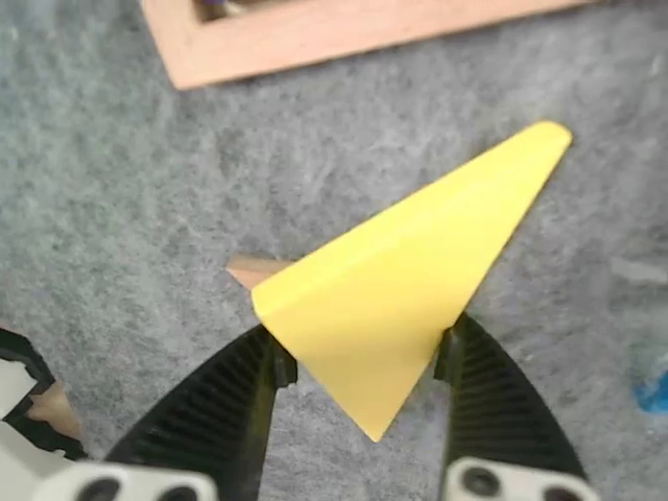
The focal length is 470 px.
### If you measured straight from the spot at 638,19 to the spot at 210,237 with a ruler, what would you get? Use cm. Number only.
10

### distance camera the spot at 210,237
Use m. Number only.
0.12

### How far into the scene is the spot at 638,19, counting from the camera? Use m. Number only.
0.08

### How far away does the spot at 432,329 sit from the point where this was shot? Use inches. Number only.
4

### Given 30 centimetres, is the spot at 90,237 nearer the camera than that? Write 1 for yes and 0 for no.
1

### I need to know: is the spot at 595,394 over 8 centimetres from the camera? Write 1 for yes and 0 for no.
1

